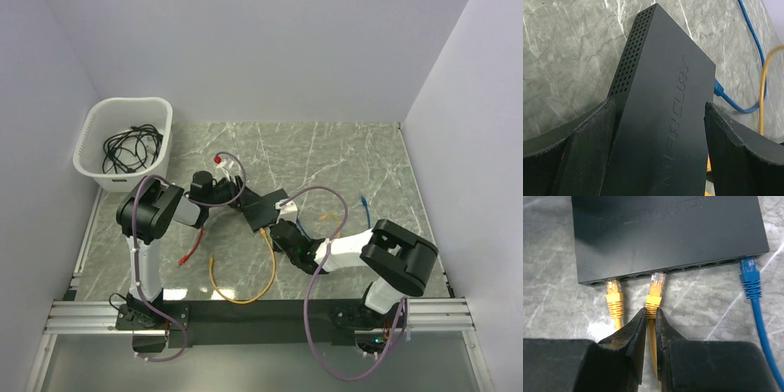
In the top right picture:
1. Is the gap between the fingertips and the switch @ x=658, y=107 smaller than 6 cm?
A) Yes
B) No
A)
